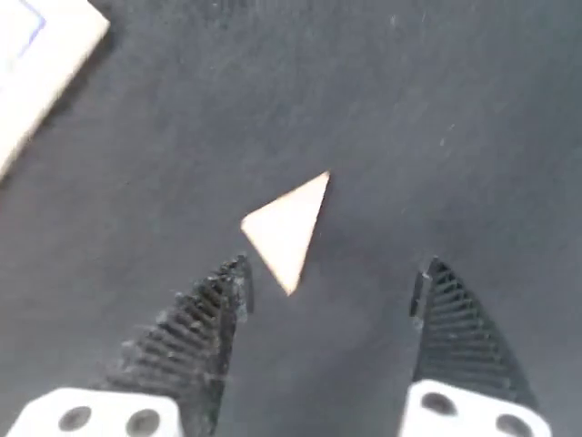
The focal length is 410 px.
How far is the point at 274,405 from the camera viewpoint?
0.619 ft

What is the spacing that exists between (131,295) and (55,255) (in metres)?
0.03

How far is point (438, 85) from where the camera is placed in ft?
0.49

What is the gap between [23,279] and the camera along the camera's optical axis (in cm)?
15.1

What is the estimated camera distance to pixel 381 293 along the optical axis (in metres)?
0.18

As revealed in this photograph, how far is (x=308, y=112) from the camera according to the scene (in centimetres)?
14.5

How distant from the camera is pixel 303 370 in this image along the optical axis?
0.18 m

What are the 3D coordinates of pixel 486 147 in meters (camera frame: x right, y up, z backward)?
(0.078, 0.025, -0.161)

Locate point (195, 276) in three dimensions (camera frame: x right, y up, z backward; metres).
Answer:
(-0.035, -0.025, -0.161)

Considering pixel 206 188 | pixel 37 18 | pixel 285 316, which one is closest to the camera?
pixel 37 18

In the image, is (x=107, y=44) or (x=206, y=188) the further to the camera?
(x=206, y=188)

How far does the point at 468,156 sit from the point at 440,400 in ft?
0.36

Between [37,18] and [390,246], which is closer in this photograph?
[37,18]

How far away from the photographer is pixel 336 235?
6.45 inches

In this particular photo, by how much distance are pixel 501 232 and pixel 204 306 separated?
0.437 ft

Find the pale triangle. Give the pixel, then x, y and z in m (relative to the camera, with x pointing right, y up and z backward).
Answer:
(286,229), at (0.000, -0.007, -0.160)

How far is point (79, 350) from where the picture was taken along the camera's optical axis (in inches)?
6.48

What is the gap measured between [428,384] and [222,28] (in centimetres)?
11.6
